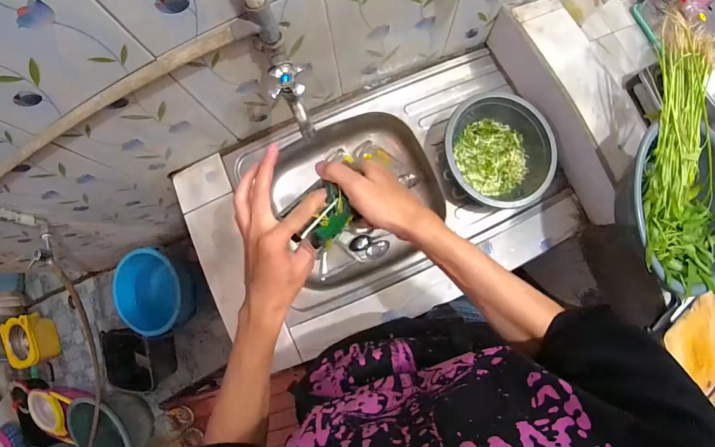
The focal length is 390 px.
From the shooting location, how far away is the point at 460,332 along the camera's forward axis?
1.745ft

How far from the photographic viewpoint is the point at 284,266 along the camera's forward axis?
1.337ft

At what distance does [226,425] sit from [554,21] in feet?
2.971

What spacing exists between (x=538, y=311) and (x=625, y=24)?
46.45 inches

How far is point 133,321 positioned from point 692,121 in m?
1.726

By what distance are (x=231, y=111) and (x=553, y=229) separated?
0.710 m

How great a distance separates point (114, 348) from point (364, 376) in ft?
4.280

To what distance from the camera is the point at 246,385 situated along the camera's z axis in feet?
1.315

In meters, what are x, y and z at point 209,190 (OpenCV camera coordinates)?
(-0.326, -0.069, 0.815)

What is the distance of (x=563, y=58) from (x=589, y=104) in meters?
0.107

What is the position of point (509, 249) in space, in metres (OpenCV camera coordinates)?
(0.327, 0.060, 0.795)

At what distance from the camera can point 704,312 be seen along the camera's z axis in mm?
565

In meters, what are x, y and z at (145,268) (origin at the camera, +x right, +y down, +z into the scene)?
(-0.806, 0.186, 1.322)

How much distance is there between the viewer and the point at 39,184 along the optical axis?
560 mm

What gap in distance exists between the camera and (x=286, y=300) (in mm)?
417

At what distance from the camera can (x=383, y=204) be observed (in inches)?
15.68

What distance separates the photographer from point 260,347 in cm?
41.0

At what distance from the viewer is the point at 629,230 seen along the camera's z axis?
0.617 metres
